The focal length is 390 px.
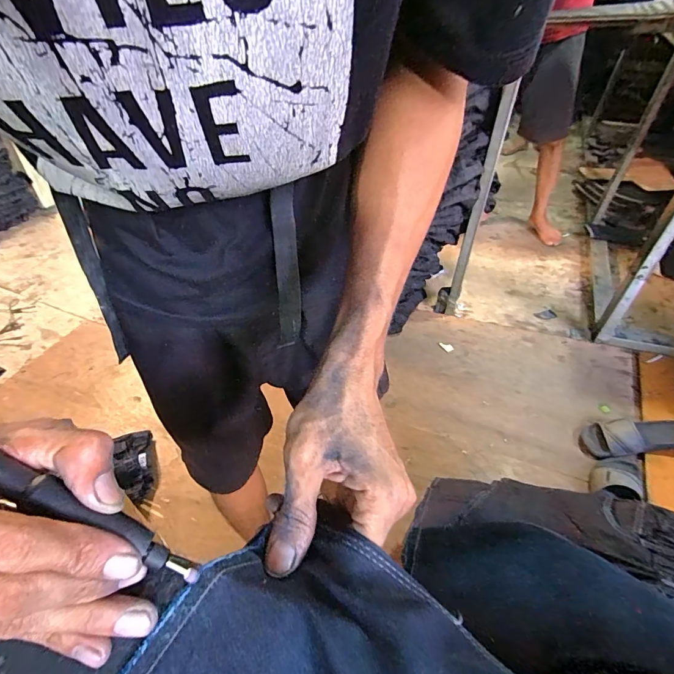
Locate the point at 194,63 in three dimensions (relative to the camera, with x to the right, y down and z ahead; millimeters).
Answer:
(-65, -121, 176)

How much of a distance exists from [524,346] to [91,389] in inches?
69.62

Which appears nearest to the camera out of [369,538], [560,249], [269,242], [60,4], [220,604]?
[60,4]

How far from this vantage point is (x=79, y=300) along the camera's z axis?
2020 millimetres

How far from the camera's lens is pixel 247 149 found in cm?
22.8

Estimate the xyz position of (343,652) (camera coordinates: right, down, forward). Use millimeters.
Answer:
(2, 135, 161)

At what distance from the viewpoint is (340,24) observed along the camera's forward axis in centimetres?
17.5

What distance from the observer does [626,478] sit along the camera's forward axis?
115.4 centimetres

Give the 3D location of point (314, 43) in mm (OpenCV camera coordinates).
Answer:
(-11, -130, 179)

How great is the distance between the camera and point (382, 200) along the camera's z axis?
0.278m

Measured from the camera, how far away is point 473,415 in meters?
1.436

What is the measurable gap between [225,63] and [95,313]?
207.3 cm

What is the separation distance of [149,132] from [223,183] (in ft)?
0.197

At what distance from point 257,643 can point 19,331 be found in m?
2.199

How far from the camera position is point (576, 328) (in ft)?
5.792

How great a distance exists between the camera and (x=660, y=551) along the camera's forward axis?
60.2 cm

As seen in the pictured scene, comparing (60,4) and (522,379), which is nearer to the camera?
(60,4)

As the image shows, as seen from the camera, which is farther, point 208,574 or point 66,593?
point 208,574

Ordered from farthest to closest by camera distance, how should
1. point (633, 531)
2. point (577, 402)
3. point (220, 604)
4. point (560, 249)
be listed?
point (560, 249)
point (577, 402)
point (633, 531)
point (220, 604)

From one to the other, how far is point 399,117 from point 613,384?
1.623 meters

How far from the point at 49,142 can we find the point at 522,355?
1.648 m

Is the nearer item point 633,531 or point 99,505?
point 99,505

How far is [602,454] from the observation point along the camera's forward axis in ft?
4.179
